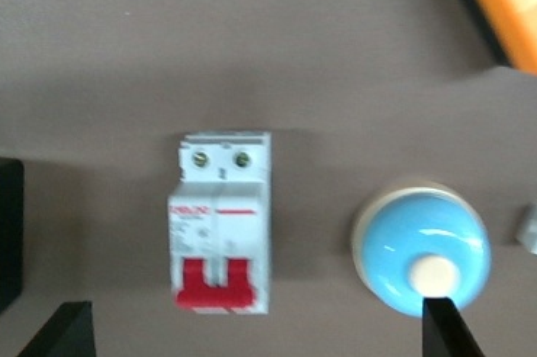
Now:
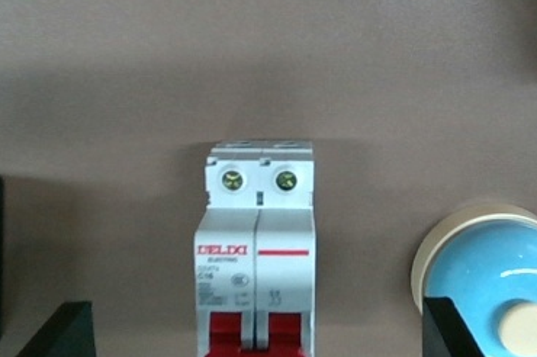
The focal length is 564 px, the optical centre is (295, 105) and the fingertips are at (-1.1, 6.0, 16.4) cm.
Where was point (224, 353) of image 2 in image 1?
[192, 288]
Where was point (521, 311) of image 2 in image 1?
[429, 261]
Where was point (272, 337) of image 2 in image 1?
[229, 276]
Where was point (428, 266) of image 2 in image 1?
[364, 231]
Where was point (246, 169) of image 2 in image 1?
[210, 150]
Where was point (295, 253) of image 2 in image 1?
[245, 212]
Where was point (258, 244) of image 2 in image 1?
[217, 205]
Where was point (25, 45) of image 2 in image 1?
[40, 55]
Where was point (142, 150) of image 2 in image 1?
[134, 138]
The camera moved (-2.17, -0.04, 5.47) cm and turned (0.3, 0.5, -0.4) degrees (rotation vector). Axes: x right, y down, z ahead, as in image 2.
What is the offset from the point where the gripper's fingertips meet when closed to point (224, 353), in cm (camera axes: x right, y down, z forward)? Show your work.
In image 1: (192, 288)
Lens distortion: small
Corrected for the turn = (192, 288) rotated by (-0.3, -0.5, 0.4) degrees = (185, 291)
Disparity in y = 291 − 353 = -62 px
Pixels from centre = 291 − 105 = 186 px
Depth = (focal length × move down − pixels from centre × move ahead) / disparity = (564 × (-0.04) − 186 × 5.47) / (-62) = (-22.56 − 1017.42) / (-62) = -1039.98 / (-62) = 16.8 cm
Right of the camera = (x − centre x) × depth / focal length = (224 − 295) × 16.8 / 564 = -2.1 cm
Down from the camera = (y − centre y) × depth / focal length = (353 − 105) × 16.8 / 564 = 7.4 cm
Offset = (right, down, depth) − fingertips = (-2.1, 7.4, 16.8) − (-1.1, 6.0, 16.4) = (-1.0, 1.4, 0.4) cm
Between the fingers? maybe
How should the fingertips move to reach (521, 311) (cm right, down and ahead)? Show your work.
In image 1: (429, 261)
Lens distortion: small
Corrected for the turn = (429, 261) rotated by (-0.3, -0.5, 0.4) degrees = (423, 265)
Disparity in x = 423 − 521 = -98 px
Pixels from centre = 423 − 295 = 128 px
Depth = (focal length × move right − pixels from centre × move ahead) / disparity = (564 × (-2.17) − 128 × 5.47) / (-98) = (-1223.88 − 700.16) / (-98) = -1924.04 / (-98) = 19.6 cm
Right of the camera ≈ 8.0 cm
Down from the camera ≈ 7.2 cm
Offset = (right, down, depth) − fingertips = (8.0, 7.2, 19.6) − (-1.1, 6.0, 16.4) = (9.1, 1.2, 3.2) cm
Between the fingers? no
